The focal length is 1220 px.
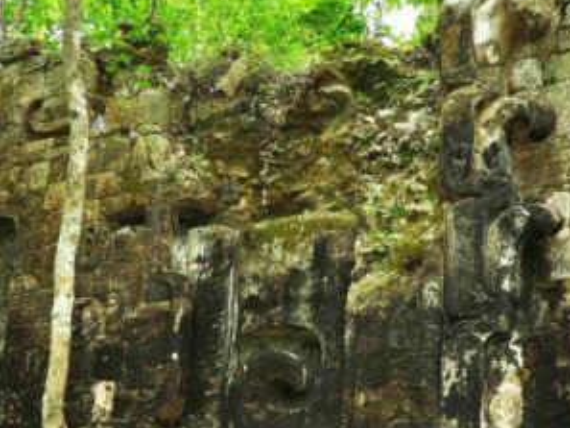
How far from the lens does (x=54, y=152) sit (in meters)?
10.1

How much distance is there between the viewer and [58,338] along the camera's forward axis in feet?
27.9

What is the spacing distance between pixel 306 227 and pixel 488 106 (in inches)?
61.9

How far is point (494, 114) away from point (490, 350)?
1595 mm

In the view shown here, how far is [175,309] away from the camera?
892cm

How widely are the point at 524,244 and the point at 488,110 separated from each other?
0.99 metres

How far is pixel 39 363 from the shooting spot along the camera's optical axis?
9.32m

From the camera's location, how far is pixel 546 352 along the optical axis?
7.66m

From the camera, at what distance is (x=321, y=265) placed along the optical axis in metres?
8.66

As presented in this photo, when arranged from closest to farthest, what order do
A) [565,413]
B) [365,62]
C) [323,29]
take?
[565,413], [365,62], [323,29]

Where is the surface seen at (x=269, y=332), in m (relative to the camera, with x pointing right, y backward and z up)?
(-0.11, -8.72, -0.85)

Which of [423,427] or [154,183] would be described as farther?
[154,183]

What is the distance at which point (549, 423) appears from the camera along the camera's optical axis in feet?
24.5

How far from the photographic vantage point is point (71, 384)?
911 cm

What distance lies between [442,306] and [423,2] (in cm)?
1128

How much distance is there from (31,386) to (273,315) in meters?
2.05

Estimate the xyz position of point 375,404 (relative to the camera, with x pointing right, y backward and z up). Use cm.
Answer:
(58, -782, -122)

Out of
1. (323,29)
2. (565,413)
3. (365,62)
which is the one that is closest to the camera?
(565,413)

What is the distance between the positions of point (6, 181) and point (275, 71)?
8.07ft

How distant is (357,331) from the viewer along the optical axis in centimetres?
810

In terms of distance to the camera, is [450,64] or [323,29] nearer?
[450,64]

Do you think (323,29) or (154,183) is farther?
(323,29)

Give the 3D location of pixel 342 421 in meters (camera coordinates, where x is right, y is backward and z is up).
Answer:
(0.38, -8.08, -1.38)
